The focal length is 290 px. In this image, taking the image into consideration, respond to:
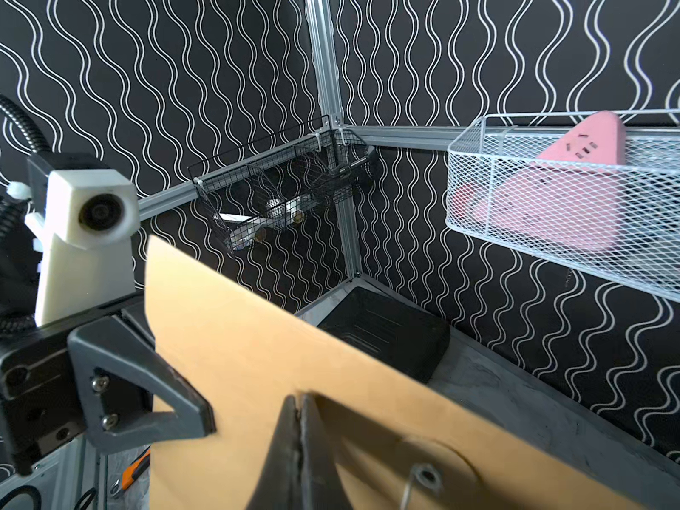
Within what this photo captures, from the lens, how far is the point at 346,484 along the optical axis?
0.10 meters

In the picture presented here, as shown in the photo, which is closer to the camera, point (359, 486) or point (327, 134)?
point (359, 486)

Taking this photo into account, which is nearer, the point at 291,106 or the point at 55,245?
the point at 55,245

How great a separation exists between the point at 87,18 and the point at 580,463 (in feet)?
3.14

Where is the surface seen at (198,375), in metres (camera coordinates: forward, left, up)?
(0.115, 0.061, -0.048)

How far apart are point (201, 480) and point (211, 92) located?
0.59 meters

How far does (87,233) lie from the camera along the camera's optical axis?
0.12 meters

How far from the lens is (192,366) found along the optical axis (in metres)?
0.12

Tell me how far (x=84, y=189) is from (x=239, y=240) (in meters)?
0.42

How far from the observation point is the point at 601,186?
1.016ft

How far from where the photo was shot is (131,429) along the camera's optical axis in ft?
0.42

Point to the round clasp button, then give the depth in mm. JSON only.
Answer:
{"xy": [427, 477], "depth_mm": 89}

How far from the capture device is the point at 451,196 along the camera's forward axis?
0.42 meters

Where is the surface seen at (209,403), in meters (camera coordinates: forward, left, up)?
(0.117, 0.057, -0.060)

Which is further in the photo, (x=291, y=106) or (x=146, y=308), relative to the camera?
(x=291, y=106)

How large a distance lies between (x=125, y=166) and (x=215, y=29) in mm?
293

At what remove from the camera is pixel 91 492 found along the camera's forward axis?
423mm

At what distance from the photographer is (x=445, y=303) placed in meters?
0.72
